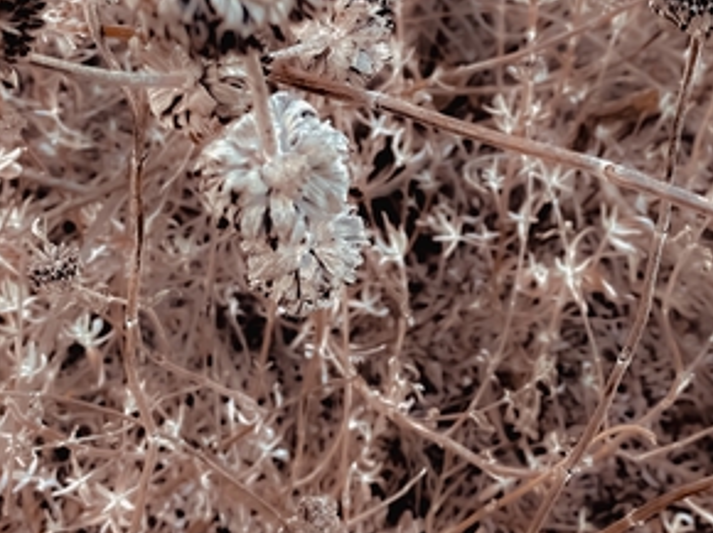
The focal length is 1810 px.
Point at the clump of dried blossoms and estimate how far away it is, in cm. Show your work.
Location: (288, 205)
Endpoints: (274, 94), (318, 305)
Size in the image = sqrt((318 - 274)**2 + (305 - 94)**2) = 216 px
Real size ~ 4.1 cm
Depth = focal length * real size / size in the image = 1810 * 4.1 / 216 = 34.4 cm
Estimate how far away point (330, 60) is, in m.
0.393
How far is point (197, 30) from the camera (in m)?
0.299
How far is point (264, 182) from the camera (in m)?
0.338
